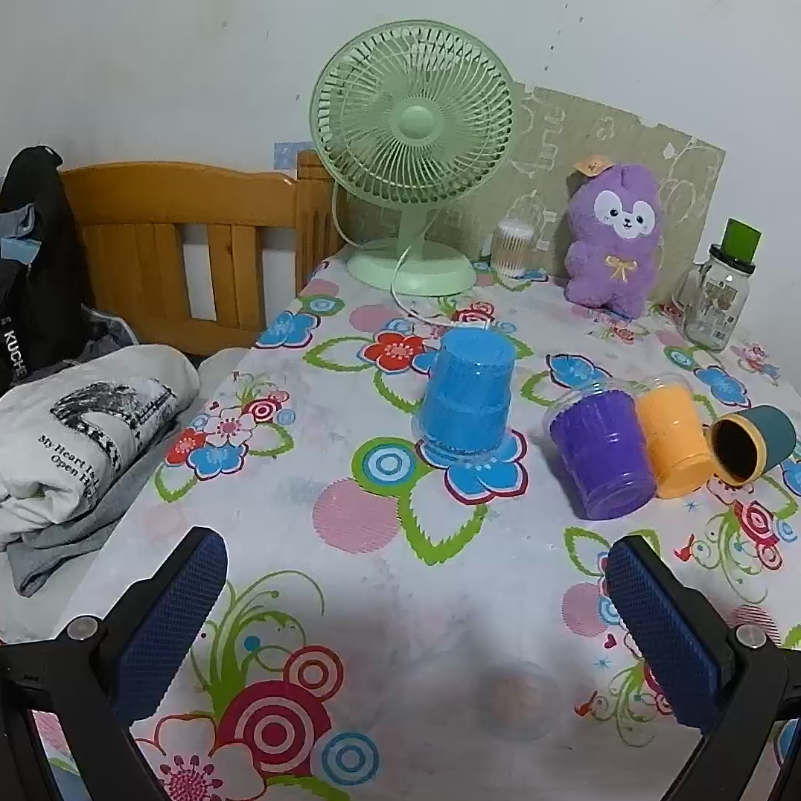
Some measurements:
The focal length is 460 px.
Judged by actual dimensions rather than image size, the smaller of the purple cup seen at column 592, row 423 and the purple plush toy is the purple cup.
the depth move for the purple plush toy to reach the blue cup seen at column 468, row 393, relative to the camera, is closer
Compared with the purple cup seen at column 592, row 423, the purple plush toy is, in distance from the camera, farther.
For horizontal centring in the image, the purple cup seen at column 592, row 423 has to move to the left.
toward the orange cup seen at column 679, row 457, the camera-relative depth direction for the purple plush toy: closer
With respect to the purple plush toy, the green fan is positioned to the left in the frame.
